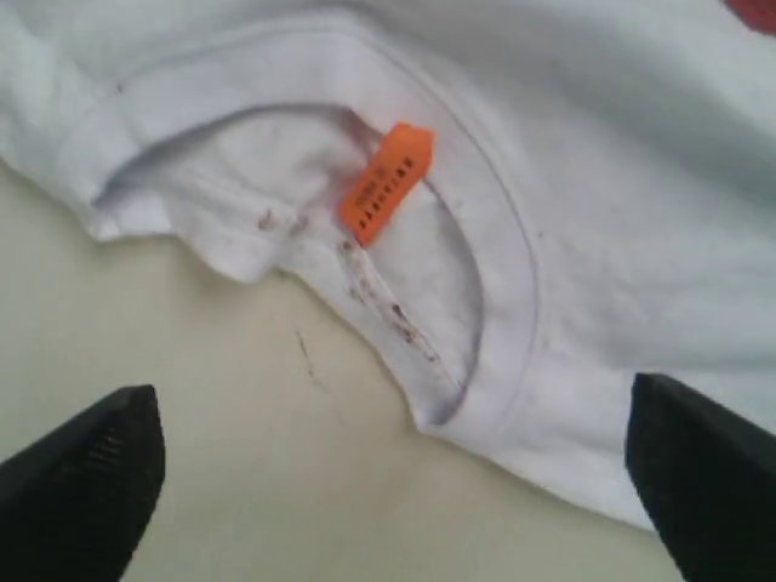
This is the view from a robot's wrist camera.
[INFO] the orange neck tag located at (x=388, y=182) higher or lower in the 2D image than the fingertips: higher
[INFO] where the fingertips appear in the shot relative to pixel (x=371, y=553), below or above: above
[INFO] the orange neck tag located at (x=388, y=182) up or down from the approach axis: up
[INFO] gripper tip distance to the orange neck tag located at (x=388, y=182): 8.6 cm
